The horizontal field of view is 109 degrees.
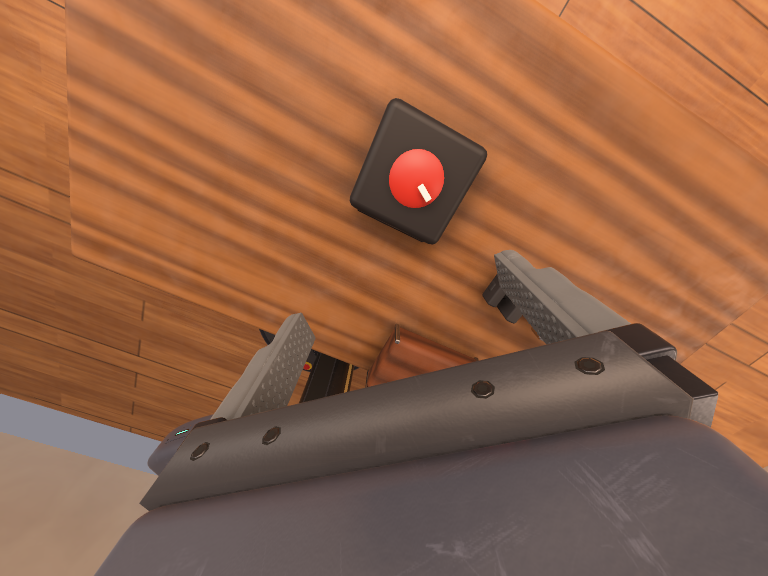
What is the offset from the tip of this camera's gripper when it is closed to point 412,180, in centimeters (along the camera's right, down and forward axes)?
(2.8, -14.1, 18.7)

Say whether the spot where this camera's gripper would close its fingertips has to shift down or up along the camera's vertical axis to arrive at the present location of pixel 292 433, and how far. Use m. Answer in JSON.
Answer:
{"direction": "down", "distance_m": 0.028}

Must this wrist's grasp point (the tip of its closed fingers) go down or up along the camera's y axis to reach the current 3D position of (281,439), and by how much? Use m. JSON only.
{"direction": "down", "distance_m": 0.029}

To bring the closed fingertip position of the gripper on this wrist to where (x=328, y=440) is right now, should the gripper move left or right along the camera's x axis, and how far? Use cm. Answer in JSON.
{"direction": "left", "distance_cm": 1.9}

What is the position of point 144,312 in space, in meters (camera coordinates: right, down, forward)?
(-1.308, 0.134, 1.497)

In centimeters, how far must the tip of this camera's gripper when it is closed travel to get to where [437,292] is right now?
33.2

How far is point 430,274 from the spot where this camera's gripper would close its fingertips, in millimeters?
316

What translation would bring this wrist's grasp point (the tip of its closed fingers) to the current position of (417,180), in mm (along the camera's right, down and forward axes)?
(34, -141, 187)

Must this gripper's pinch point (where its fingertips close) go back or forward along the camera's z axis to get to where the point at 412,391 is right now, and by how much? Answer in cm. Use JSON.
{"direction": "back", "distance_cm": 9.3}

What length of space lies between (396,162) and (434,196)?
6.4 cm

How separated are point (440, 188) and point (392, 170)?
0.065m

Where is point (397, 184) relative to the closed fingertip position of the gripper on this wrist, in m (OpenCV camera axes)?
(0.010, -0.138, 0.192)

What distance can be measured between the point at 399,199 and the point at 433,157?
64mm

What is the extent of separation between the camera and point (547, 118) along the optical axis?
14.24 inches

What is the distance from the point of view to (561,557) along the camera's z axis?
32mm

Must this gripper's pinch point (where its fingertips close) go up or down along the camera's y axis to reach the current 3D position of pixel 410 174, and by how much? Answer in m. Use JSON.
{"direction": "up", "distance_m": 0.147}

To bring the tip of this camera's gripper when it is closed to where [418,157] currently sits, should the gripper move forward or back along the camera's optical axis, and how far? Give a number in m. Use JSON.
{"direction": "forward", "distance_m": 0.178}

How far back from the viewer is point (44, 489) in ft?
6.064

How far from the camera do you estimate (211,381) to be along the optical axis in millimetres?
1705

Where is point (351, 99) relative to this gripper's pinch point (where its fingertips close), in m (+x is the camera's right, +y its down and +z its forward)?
(-0.050, -0.253, 0.203)
